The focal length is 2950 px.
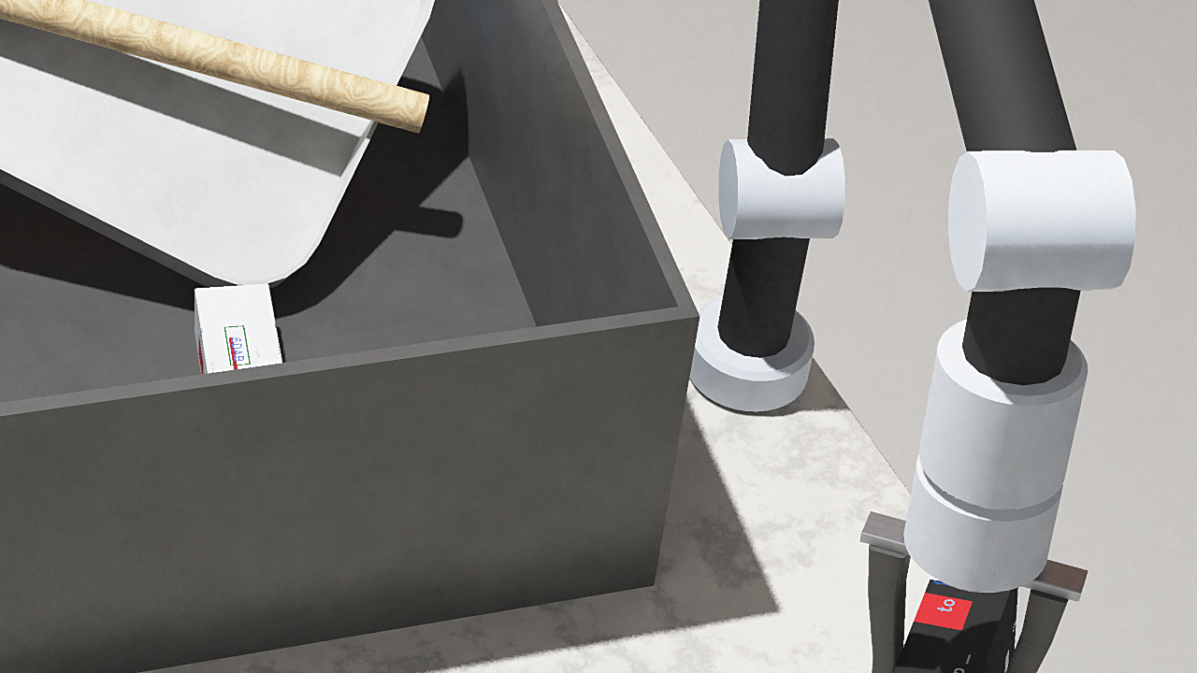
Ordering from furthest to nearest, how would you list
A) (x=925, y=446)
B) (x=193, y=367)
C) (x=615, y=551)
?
(x=193, y=367) > (x=615, y=551) > (x=925, y=446)

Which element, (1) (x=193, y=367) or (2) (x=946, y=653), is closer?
(2) (x=946, y=653)

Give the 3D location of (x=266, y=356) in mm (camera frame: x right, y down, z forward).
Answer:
(-198, 12, 1763)

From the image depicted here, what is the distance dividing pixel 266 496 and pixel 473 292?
0.343 meters

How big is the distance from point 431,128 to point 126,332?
27.9cm

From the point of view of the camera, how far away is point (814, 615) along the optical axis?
1715 mm

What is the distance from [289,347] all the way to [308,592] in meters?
0.237

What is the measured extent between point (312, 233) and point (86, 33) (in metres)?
0.189

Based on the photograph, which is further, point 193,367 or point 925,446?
point 193,367

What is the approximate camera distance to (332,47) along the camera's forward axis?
6.188 ft

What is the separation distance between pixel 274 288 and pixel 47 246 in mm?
147

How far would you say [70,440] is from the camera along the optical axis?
1.492 metres

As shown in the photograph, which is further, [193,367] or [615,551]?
[193,367]

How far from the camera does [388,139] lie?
1971 mm

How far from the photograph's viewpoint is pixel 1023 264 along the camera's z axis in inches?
48.06

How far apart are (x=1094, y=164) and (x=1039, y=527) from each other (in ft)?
0.580

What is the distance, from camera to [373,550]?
162.2 centimetres

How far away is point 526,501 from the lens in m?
1.632

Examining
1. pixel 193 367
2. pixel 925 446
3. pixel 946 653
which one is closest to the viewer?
pixel 925 446

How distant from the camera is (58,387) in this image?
178.1 centimetres

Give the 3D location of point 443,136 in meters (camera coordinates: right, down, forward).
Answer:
(-0.104, -0.134, 1.979)

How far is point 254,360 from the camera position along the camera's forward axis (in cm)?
176.0

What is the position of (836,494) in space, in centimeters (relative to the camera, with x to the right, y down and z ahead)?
(14.4, 9.5, 178.6)
